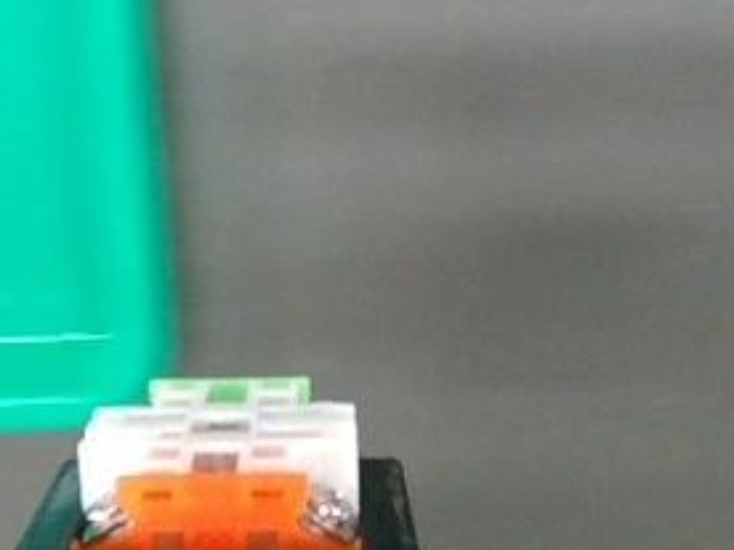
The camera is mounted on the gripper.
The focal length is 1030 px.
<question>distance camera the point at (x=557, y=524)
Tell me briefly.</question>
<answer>Estimated at 471 mm.</answer>
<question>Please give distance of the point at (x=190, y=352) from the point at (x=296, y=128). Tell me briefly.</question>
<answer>~104 mm</answer>
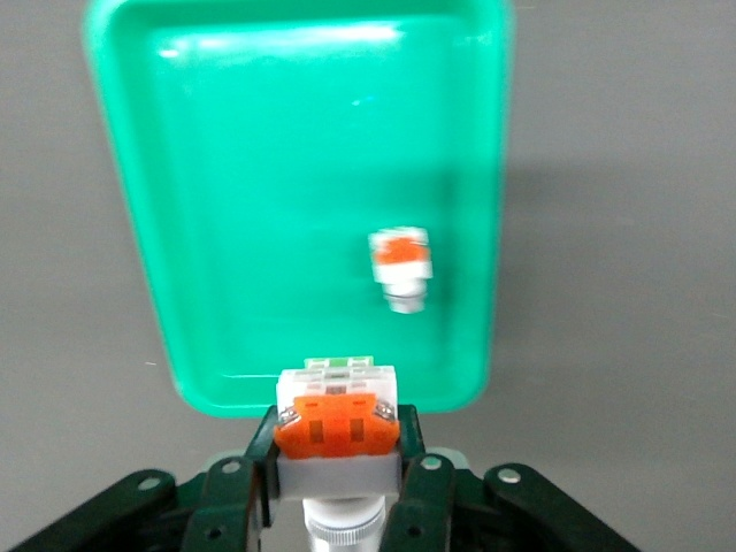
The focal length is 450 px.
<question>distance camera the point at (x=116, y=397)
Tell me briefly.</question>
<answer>Estimated at 425 mm.</answer>
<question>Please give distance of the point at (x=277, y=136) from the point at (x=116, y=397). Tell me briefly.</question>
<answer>~297 mm</answer>
